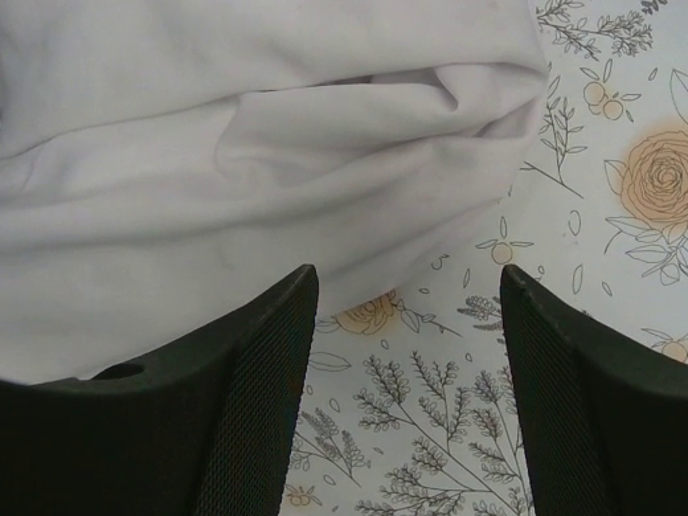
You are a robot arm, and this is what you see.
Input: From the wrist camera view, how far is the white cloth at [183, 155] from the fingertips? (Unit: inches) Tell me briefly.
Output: The separation between the fingertips and the white cloth at [183, 155] measures 4.0 inches.
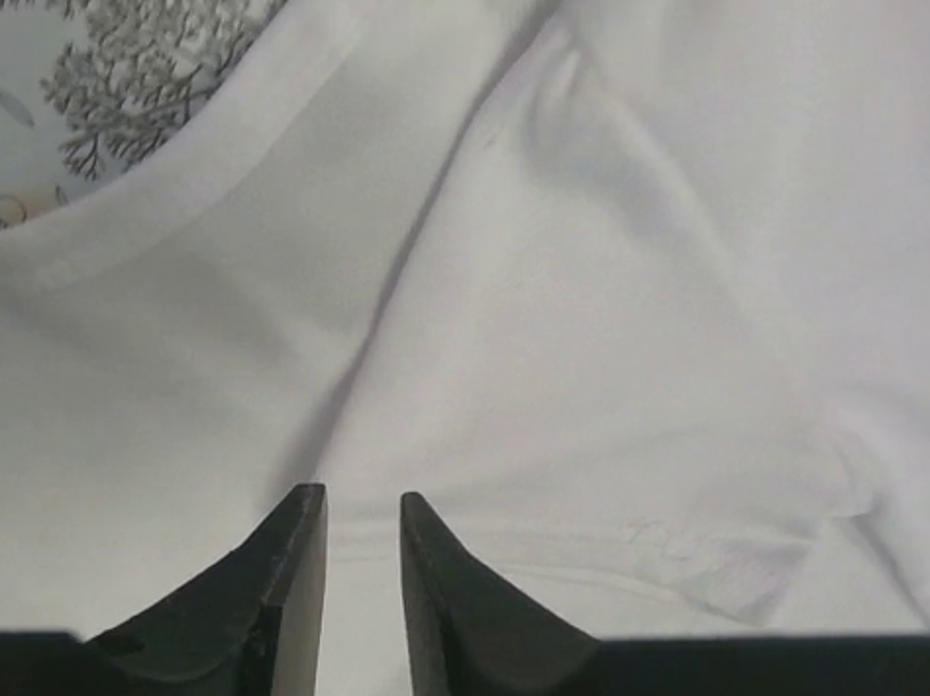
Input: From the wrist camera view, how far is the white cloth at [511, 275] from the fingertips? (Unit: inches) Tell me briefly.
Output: The separation between the fingertips and the white cloth at [511, 275] measures 2.7 inches.
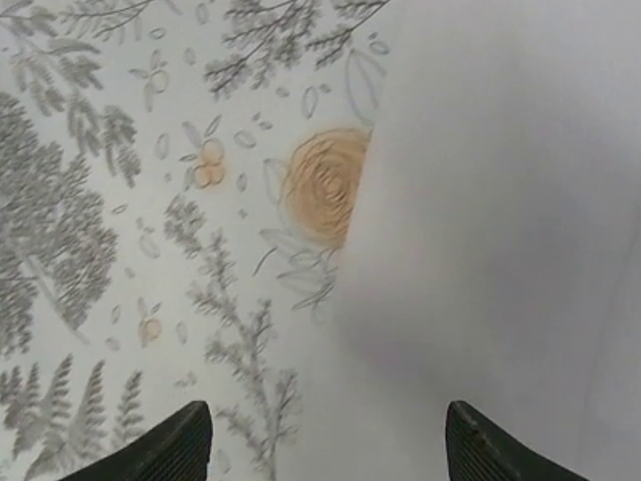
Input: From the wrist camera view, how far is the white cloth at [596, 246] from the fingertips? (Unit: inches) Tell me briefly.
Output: The separation between the fingertips and the white cloth at [596, 246] measures 3.7 inches.
